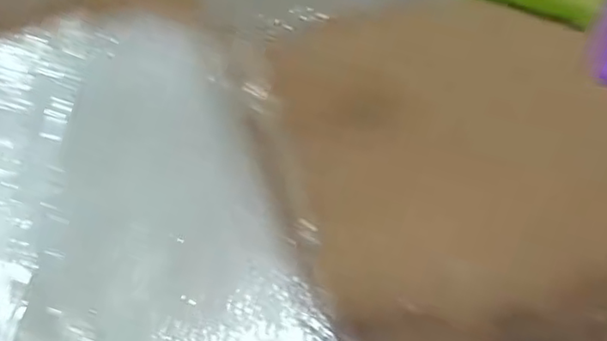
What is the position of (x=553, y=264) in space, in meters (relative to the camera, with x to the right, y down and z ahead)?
(0.201, 0.082, 0.557)

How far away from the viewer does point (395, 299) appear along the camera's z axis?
51.7 cm

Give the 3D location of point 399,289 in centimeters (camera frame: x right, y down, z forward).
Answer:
(7.5, 9.9, 52.1)

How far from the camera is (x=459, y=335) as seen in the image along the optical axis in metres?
0.519

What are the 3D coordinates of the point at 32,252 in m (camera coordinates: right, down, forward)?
(-0.216, 0.065, 0.459)

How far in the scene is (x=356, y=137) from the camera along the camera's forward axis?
0.582 m

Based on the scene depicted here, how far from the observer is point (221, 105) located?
559 mm

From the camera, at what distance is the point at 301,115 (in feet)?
1.905

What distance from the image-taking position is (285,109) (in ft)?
1.897

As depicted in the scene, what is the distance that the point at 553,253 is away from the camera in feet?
1.843

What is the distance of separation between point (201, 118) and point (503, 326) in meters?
0.304

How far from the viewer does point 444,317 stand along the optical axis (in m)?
0.520

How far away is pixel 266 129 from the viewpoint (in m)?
0.563

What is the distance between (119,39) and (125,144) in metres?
0.106
